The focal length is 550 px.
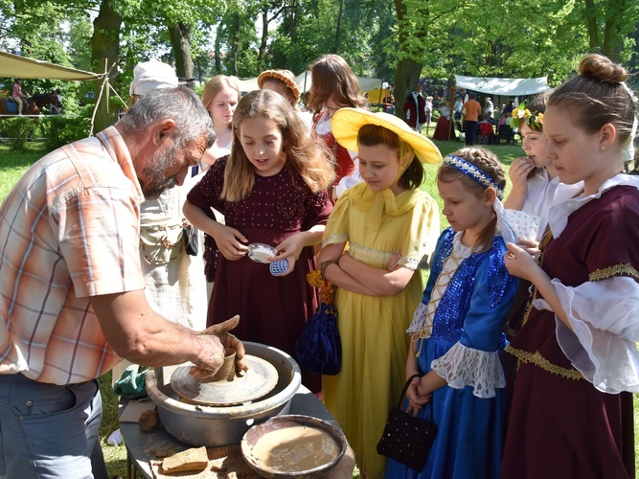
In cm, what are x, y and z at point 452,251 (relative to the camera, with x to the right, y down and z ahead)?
(59, 5, 241)

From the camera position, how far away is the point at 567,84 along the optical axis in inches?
71.5

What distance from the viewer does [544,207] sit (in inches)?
115

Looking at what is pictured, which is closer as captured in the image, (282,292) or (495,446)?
(495,446)

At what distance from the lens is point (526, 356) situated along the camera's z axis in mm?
1945

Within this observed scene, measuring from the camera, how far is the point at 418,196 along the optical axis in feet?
8.49

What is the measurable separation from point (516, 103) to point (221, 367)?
20.2m

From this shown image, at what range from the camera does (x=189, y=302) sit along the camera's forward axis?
3.44 metres

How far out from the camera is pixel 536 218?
2.75 meters

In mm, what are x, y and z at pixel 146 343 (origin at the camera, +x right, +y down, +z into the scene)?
(-505, 303, 1622)

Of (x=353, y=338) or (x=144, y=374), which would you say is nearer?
(x=144, y=374)

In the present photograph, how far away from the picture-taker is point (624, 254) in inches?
63.5

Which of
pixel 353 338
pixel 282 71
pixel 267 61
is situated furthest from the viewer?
pixel 267 61

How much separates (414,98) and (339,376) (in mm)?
14518

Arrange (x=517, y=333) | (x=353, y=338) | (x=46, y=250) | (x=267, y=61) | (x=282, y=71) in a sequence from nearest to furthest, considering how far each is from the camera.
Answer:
(x=46, y=250) < (x=517, y=333) < (x=353, y=338) < (x=282, y=71) < (x=267, y=61)

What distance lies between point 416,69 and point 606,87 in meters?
16.4

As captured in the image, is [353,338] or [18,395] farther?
[353,338]

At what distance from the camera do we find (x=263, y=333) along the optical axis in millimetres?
2806

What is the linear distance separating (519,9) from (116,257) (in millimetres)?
18419

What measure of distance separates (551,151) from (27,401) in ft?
6.14

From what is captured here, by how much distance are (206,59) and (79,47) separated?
11.5 m

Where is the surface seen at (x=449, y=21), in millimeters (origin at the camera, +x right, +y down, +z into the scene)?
(3817, -6382, 16022)

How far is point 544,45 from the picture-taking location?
76.5 ft
